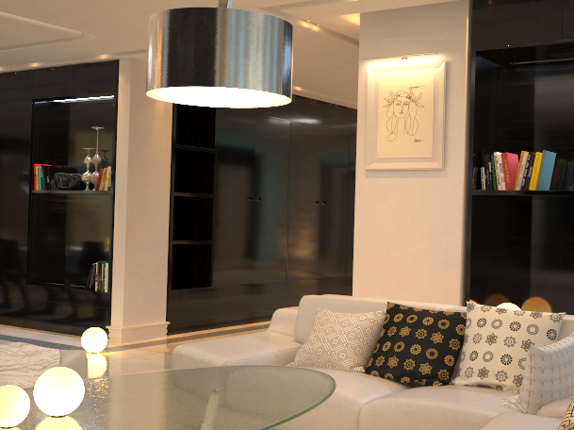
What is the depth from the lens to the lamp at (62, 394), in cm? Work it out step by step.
Edges: (33, 391), (84, 391)
Real size across the view ≈ 15.3 cm
Size in the image = 84 − 33 = 51 px
Focal length ≈ 840 px
Distance from the camera = focal length × real size ÷ size in the image = 840 × 15.3 ÷ 51 = 252.0 cm
